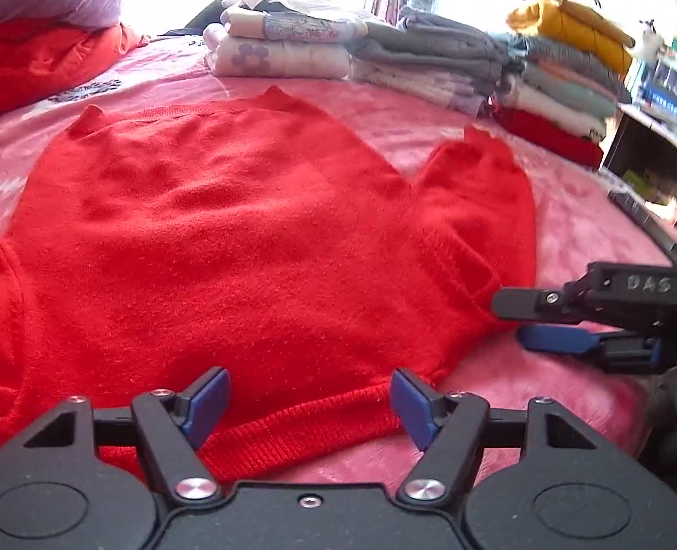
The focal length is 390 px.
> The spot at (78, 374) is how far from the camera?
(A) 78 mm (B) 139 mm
(B) 139 mm
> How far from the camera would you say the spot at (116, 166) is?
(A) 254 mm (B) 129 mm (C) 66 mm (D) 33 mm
(A) 254 mm
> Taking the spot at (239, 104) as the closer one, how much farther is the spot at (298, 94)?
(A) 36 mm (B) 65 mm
(B) 65 mm
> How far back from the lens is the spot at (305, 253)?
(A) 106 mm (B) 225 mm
(B) 225 mm
